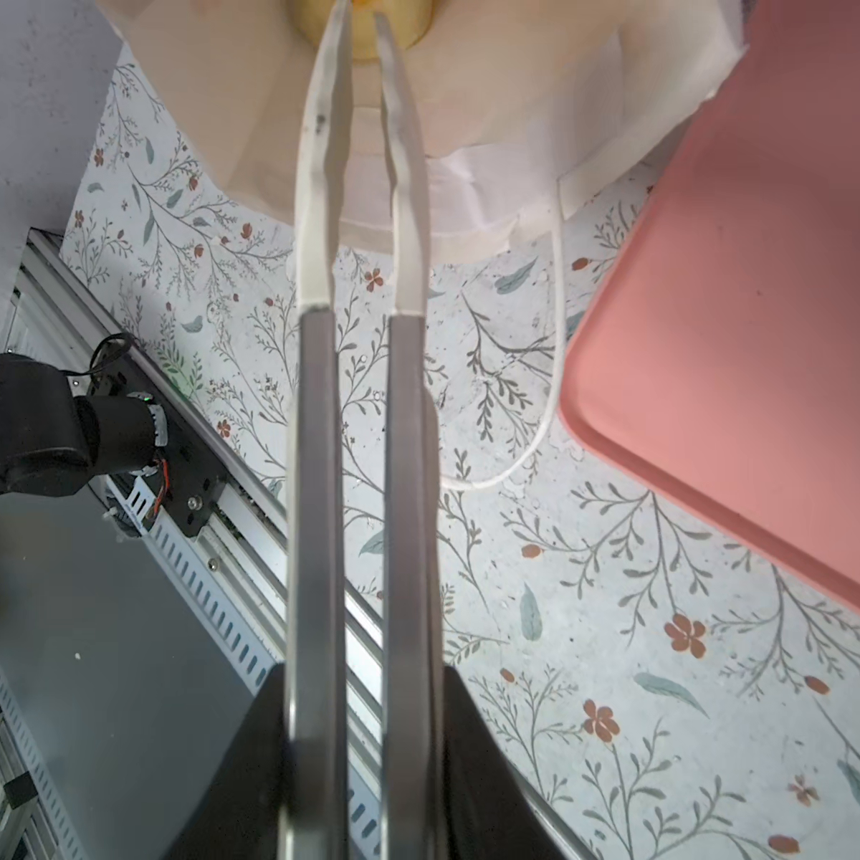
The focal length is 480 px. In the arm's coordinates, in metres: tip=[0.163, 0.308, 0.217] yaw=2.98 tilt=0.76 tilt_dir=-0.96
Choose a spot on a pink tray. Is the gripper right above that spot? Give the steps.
Pink tray: pixel (812, 365)
Going straight down, the gripper lands at: (562, 532)
Offset right in the image ≈ 0.103 m
Offset up in the image ≈ 0.076 m
Image right, in the arm's axes = (cos(yaw), sin(yaw)) = (cos(2.98), sin(2.98)) = (-0.987, 0.161)
Image up, in the arm's axes = (-sin(yaw), cos(yaw)) = (-0.161, -0.987)
Move = offset right · image right + offset up · image up = 0.103 · (-0.987, 0.161) + 0.076 · (-0.161, -0.987) = (-0.114, -0.058) m
New position = tip + move = (0.163, 0.308) + (-0.114, -0.058) = (0.049, 0.250) m
Distance to move = √((-0.114)² + (-0.058)²) = 0.128 m
Lined up (within 0.02 m)? 0.128 ≥ 0.02, so no
